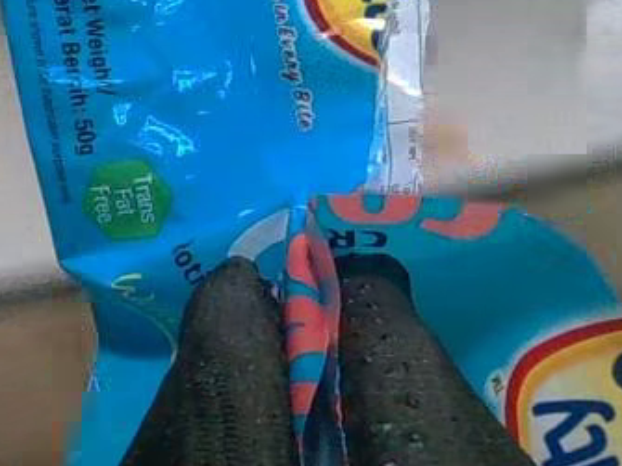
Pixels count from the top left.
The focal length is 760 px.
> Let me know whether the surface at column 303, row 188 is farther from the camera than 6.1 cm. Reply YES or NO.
YES
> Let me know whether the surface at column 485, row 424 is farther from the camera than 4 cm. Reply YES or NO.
YES
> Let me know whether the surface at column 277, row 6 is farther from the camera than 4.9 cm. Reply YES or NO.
YES
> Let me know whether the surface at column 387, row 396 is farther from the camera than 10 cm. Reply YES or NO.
NO
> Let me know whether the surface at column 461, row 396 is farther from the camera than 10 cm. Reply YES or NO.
NO
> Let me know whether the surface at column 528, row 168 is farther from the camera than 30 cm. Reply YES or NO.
YES
